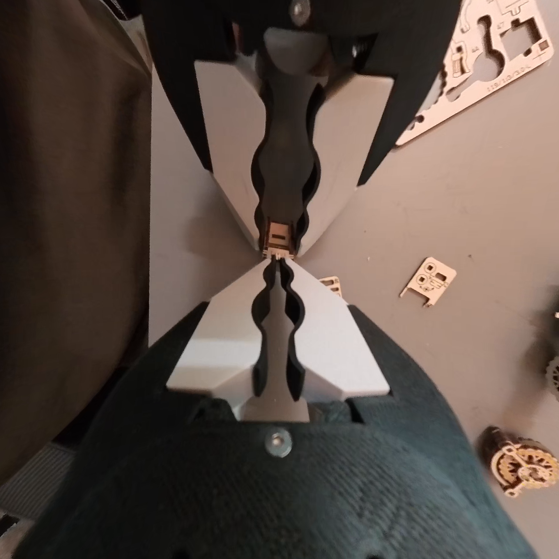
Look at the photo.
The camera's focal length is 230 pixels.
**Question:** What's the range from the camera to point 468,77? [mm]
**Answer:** 136 mm

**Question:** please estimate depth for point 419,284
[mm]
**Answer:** 159 mm

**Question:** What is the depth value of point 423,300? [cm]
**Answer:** 16 cm

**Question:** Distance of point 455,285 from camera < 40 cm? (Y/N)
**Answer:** Y

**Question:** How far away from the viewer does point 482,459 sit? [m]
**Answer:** 0.18 m

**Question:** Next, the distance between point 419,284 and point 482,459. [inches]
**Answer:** 6 in

